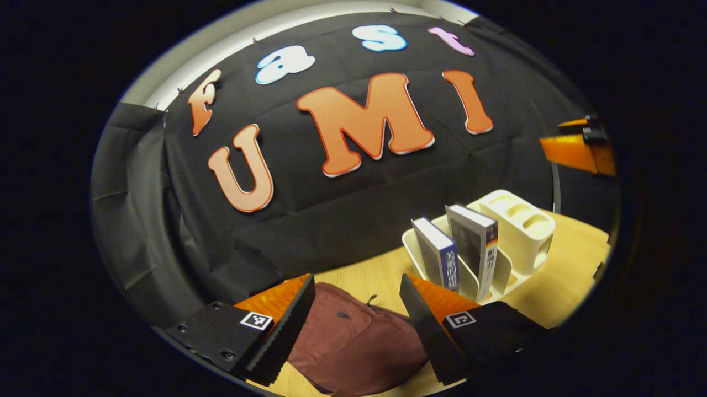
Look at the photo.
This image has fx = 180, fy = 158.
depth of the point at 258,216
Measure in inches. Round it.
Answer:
Approximately 23 inches.
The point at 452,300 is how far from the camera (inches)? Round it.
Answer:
Approximately 3 inches.
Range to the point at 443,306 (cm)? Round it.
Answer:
Approximately 8 centimetres.
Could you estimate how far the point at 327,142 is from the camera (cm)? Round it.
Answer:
Approximately 49 centimetres.
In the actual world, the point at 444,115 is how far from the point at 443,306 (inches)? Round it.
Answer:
Approximately 24 inches.
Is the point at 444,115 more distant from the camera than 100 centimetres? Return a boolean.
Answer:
False
